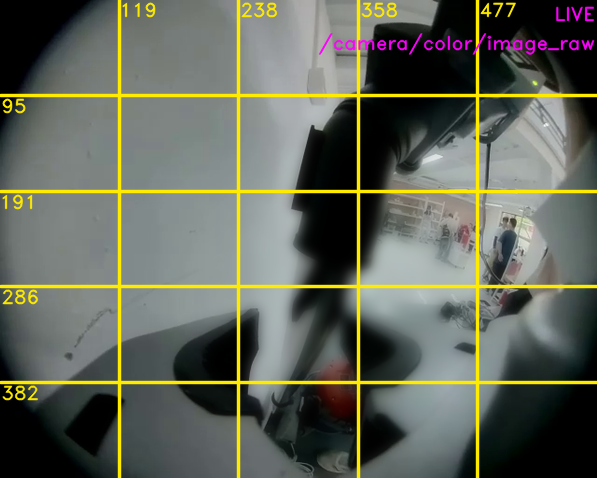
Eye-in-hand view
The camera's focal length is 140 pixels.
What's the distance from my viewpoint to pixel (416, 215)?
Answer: approximately 188.5 inches
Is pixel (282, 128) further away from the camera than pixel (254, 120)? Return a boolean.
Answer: true
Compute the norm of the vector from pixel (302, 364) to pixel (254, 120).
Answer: approximately 10.8 inches
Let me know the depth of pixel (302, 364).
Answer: approximately 3.7 inches
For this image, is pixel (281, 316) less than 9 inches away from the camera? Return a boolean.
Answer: false
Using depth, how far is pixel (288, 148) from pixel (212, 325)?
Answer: approximately 12.5 inches
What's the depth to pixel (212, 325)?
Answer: approximately 2.9 inches
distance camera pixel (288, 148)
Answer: approximately 10.6 inches
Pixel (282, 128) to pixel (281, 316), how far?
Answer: approximately 18.3 inches
